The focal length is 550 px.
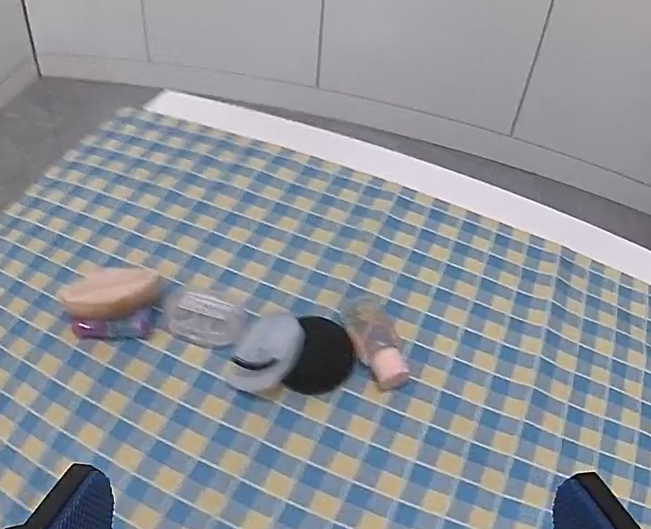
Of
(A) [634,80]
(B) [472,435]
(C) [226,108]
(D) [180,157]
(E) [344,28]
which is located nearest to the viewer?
(B) [472,435]

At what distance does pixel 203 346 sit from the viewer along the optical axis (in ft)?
1.167

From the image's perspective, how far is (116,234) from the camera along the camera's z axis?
419 mm

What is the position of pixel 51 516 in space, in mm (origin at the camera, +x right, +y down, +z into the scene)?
(-48, 43, 80)

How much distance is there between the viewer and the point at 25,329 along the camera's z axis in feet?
1.159

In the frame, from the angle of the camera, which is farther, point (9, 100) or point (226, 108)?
point (9, 100)

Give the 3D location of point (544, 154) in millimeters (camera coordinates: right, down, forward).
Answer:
(518, -271, 1215)

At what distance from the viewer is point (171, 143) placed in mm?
502

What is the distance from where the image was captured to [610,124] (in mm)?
1093

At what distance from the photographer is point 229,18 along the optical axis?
3.949 feet

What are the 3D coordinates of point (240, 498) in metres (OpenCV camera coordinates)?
(-0.049, 0.132, 0.290)

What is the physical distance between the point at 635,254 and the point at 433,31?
80.9 cm

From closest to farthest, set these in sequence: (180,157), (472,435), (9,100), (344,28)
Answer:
(472,435) → (180,157) → (344,28) → (9,100)

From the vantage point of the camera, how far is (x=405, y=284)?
0.403 metres

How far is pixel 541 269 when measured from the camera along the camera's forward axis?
42.2 centimetres

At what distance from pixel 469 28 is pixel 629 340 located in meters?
0.881

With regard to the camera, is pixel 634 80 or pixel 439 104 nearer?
pixel 634 80

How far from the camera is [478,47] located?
108.3 centimetres

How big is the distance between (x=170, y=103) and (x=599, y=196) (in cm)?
108.3

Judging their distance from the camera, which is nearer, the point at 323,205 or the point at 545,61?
the point at 323,205

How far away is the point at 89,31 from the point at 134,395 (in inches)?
53.06

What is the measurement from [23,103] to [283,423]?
146.8cm

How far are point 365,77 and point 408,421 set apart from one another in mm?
1045
